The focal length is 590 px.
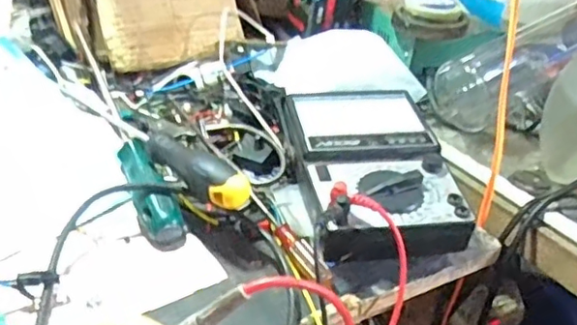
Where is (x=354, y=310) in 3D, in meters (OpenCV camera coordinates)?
(0.043, 0.096, 0.388)

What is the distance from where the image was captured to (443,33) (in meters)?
0.561

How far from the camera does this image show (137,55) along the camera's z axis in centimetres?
56.6

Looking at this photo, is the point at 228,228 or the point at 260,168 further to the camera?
the point at 260,168

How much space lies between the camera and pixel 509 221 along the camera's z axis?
0.479 meters

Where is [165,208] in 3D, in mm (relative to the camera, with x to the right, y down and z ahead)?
(-86, 32, 413)

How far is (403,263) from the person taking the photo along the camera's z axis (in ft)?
1.255

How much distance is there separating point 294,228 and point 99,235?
0.454ft

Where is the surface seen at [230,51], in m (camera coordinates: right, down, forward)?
(-0.056, -0.108, 0.578)

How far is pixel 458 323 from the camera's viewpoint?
1.740 ft

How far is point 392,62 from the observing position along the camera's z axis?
1.892ft

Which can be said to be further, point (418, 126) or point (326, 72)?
point (326, 72)

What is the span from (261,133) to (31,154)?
0.185 metres

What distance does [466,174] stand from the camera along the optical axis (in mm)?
510

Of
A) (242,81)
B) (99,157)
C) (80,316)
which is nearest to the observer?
(80,316)

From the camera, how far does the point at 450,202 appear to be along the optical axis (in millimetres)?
420

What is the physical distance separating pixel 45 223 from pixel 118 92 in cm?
16.7

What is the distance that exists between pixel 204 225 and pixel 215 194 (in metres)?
0.052

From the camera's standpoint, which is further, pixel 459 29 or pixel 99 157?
pixel 459 29

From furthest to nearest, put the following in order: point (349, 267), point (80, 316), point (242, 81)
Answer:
point (242, 81), point (349, 267), point (80, 316)

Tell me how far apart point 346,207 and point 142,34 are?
29.9 centimetres

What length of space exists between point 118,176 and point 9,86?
0.446 feet

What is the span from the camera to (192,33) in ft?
1.936
